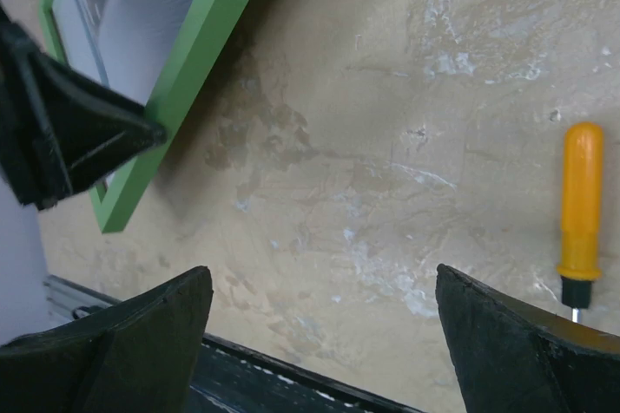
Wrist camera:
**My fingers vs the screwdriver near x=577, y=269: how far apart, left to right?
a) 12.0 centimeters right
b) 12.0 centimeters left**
a

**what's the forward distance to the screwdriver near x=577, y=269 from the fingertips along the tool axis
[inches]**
0.7 inches

